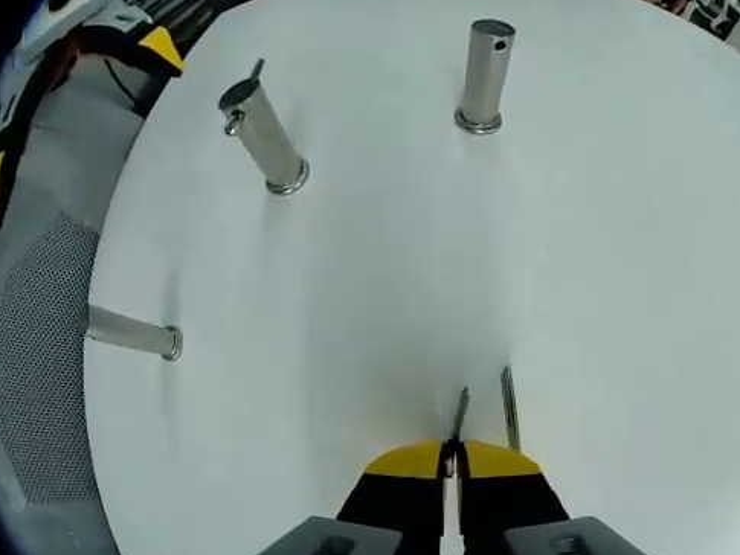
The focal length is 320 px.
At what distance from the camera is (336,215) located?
15.4 cm

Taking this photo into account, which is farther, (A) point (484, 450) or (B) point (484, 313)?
(B) point (484, 313)

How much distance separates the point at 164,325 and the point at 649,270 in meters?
0.262

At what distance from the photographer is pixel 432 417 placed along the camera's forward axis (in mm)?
118

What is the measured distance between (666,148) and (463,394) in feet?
0.702

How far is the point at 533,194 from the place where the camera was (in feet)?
0.462

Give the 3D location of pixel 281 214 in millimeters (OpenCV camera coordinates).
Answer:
(-47, -33, 161)

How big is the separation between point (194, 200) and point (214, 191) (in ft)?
0.053

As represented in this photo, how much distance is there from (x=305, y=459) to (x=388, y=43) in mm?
273

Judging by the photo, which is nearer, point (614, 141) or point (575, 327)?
point (575, 327)

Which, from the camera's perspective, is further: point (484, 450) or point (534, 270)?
point (534, 270)

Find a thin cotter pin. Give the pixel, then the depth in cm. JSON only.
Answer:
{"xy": [461, 417], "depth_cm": 11.5}

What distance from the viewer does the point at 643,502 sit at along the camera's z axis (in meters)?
0.082

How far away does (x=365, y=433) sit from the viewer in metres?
0.120

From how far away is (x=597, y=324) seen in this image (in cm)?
11.6

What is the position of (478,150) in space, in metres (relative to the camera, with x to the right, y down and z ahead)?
(0.054, -0.068, 0.154)

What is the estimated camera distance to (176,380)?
14.3 cm

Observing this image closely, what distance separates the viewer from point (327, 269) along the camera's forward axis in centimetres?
14.6
